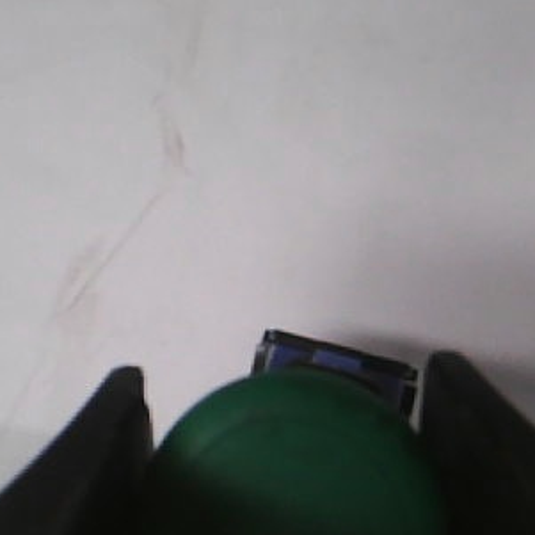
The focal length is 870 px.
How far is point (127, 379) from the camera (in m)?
0.108
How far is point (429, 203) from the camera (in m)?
0.211
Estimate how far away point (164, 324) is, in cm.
21.4
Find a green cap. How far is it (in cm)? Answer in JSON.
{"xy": [294, 519], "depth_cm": 10.0}
